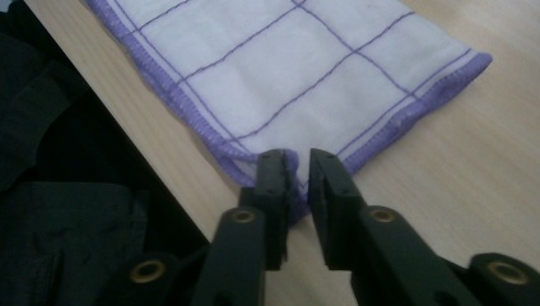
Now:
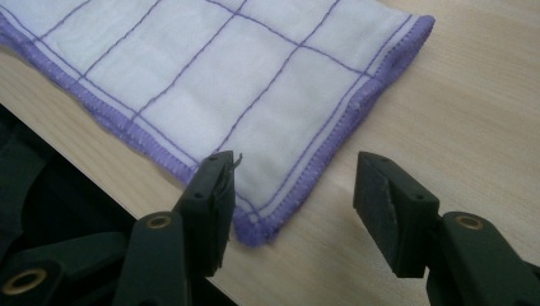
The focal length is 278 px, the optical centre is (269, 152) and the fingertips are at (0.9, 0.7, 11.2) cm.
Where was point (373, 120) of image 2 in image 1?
[408, 141]
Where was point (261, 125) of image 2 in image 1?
[302, 119]
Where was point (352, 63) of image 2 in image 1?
[401, 81]
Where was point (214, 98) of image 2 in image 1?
[262, 83]
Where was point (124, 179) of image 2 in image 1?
[157, 138]
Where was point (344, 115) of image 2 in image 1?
[383, 129]
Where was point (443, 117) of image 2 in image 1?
[476, 155]
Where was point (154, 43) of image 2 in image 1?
[213, 15]
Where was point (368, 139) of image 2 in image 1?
[399, 158]
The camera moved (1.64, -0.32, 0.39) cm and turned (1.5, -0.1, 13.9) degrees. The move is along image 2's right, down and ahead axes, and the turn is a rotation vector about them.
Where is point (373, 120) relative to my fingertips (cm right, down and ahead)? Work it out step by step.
In image 1: (408, 141)
Lens distortion: small
Without the rotation = (408, 141) rotated by (-1.5, 0.1, -13.9) degrees = (402, 115)
Disparity in x = 402 − 373 = 29 px
Pixels from centre = 402 − 269 = 133 px
Depth = (focal length × move right − pixels from centre × move ahead) / disparity = (278 × 1.64 − 133 × 0.39) / 29 = (455.92 − 51.87) / 29 = 404.05 / 29 = 13.9 cm
Right of the camera = (x − centre x) × depth / focal length = (373 − 269) × 13.9 / 278 = 5.2 cm
Down from the camera = (y − centre y) × depth / focal length = (120 − 152) × 13.9 / 278 = -1.6 cm
From the fingertips = (right, down, depth) − fingertips = (5.2, -1.6, 13.9) − (0.9, 0.7, 11.2) = (4.3, -2.3, 2.7) cm
Between the fingers? no
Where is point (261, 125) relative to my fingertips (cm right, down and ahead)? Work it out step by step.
In image 1: (302, 119)
Lens distortion: small
Without the rotation = (302, 119) rotated by (-1.5, 0.1, -13.9) degrees = (294, 119)
Disparity in x = 294 − 261 = 33 px
Pixels from centre = 294 − 269 = 25 px
Depth = (focal length × move right − pixels from centre × move ahead) / disparity = (278 × 1.64 − 25 × 0.39) / 33 = (455.92 − 9.75) / 33 = 446.17 / 33 = 13.5 cm
Right of the camera = (x − centre x) × depth / focal length = (261 − 269) × 13.5 / 278 = -0.4 cm
Down from the camera = (y − centre y) × depth / focal length = (125 − 152) × 13.5 / 278 = -1.3 cm
From the fingertips = (right, down, depth) − fingertips = (-0.4, -1.3, 13.5) − (0.9, 0.7, 11.2) = (-1.3, -2.0, 2.3) cm
Between the fingers? no
